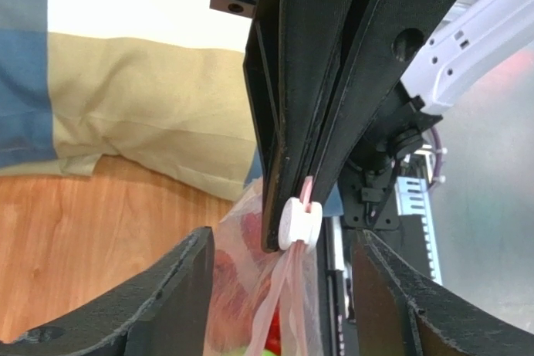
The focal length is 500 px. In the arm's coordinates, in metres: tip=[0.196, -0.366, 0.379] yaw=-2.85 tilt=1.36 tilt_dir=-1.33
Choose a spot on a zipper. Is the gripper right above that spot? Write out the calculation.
Zipper: pixel (285, 286)
Where the gripper would land: (271, 261)
Error right in the image ≈ 0.005 m
Error up in the image ≈ -0.008 m
Image right, in the arm's axes = (cos(yaw), sin(yaw)) = (cos(-2.85), sin(-2.85)) = (-0.958, -0.287)
Image up, in the arm's axes = (-sin(yaw), cos(yaw)) = (0.287, -0.958)
Move = error right × image right + error up × image up = 0.005 × (-0.958, -0.287) + (-0.008) × (0.287, -0.958) = (-0.007, 0.006) m
New position = tip + move = (0.196, -0.366) + (-0.007, 0.006) = (0.189, -0.360) m
Distance to move = √((-0.007)² + 0.006²) = 0.009 m
Lined up (within 0.02 m)? 0.009 < 0.02, so yes
